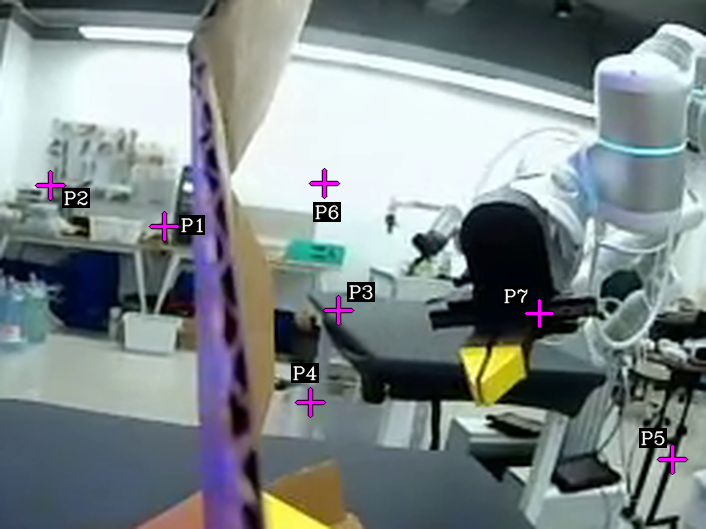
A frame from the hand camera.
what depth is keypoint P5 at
2.02 meters
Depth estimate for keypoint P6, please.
4.83 meters
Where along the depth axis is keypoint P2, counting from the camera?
4.46 meters
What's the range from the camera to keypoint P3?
1.94 meters
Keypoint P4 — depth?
2.27 meters
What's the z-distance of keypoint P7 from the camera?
0.41 meters
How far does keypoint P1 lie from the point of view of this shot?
4.50 meters
